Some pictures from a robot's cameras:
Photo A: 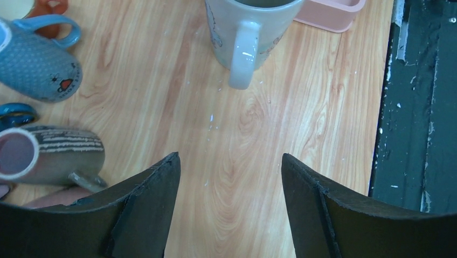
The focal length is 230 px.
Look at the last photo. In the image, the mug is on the left.
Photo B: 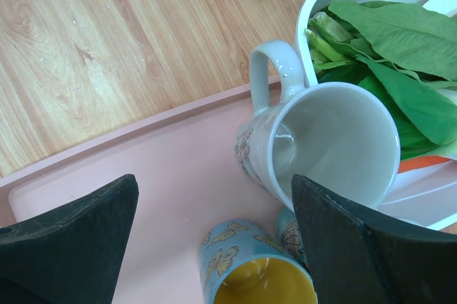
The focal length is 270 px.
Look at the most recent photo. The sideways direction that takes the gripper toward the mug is right.
